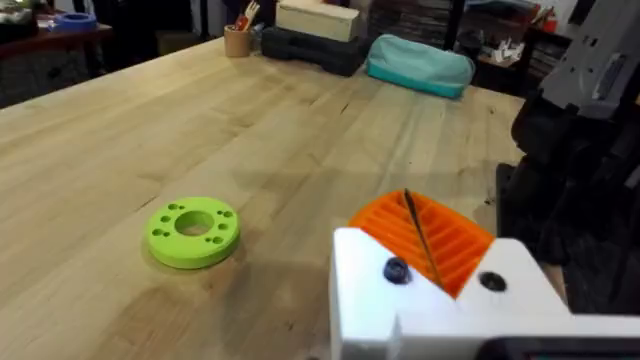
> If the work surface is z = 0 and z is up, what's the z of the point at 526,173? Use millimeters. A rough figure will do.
63 millimeters
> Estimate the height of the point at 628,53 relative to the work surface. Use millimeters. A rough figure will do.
216 millimeters
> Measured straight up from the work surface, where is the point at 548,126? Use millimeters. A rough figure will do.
130 millimeters
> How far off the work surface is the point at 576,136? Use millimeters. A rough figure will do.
128 millimeters
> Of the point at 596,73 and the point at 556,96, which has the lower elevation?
the point at 556,96
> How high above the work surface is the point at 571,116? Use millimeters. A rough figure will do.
150 millimeters
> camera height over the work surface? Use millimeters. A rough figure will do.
277 millimeters
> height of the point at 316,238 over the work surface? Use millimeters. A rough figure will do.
0 millimeters
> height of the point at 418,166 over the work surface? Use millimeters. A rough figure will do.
0 millimeters
